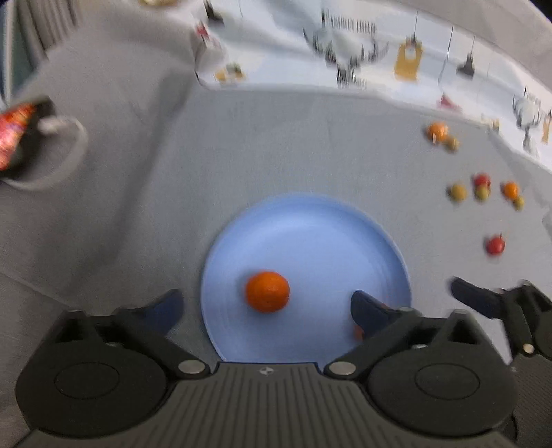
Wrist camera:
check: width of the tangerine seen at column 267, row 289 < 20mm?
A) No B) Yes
A
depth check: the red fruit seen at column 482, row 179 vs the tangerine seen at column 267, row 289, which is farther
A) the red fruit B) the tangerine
A
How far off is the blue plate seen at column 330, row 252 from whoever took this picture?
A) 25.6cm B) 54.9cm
A
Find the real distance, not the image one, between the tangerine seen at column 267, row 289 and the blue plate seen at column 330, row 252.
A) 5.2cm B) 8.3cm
B
